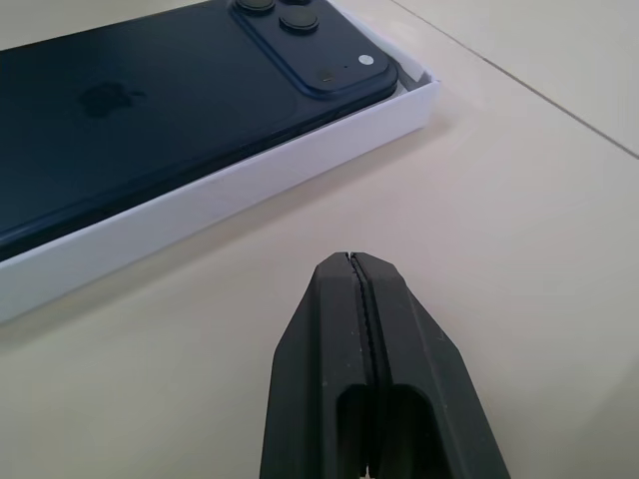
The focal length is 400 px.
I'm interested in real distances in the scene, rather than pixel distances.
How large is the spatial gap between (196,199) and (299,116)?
0.159ft

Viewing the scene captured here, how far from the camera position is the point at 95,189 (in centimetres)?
11.5

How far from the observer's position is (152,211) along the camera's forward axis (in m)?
0.117

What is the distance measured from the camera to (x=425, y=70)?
0.154m

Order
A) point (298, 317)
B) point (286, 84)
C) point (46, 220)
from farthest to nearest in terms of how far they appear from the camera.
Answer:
point (286, 84) > point (46, 220) > point (298, 317)

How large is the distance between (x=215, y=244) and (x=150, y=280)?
0.022 metres

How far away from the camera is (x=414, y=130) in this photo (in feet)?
0.549

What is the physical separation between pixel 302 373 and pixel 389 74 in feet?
0.436

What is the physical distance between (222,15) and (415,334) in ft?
0.528

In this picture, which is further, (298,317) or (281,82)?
(281,82)

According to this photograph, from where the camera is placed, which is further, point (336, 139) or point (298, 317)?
point (336, 139)

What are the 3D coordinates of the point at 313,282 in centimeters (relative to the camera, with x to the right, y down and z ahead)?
(0.0, 0.9, 7.8)

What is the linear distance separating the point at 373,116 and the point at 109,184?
93 millimetres

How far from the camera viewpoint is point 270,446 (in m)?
0.054

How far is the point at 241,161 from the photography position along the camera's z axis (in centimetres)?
13.2

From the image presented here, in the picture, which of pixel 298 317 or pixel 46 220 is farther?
pixel 46 220

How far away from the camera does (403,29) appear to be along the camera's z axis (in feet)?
0.724

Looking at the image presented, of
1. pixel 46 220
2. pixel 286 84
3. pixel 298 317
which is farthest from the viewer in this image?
pixel 286 84

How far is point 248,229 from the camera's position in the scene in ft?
0.431

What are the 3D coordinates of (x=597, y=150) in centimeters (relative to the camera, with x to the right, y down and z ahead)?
(12.4, -3.9, 17.0)

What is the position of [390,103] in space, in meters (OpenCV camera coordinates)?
(0.028, -0.051, 0.146)

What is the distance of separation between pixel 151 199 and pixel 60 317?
43 mm

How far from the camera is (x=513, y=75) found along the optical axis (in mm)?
199
